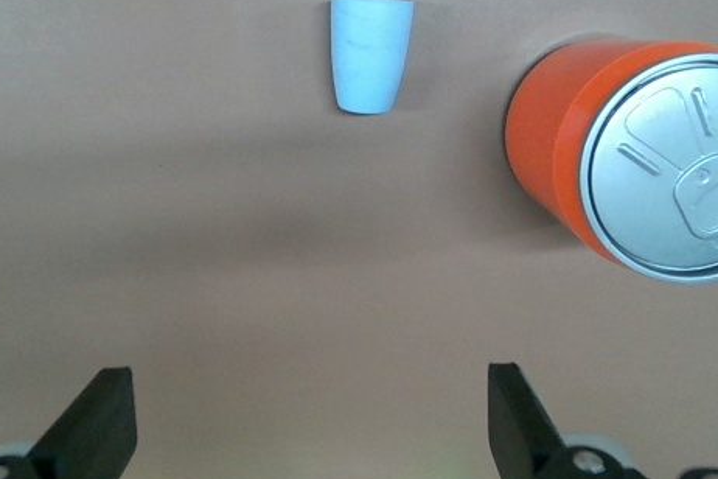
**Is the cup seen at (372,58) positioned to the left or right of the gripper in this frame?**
My answer: right.

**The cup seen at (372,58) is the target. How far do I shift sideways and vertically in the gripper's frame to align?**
The gripper should go 3.3cm right and 10.2cm up.

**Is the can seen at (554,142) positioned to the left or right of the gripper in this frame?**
My answer: right.

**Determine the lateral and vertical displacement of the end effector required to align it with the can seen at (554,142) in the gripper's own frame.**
It's 16.8cm right and 3.5cm up.

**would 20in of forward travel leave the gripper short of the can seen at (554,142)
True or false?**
false

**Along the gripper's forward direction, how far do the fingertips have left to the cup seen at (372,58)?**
39.7cm along the approach axis.

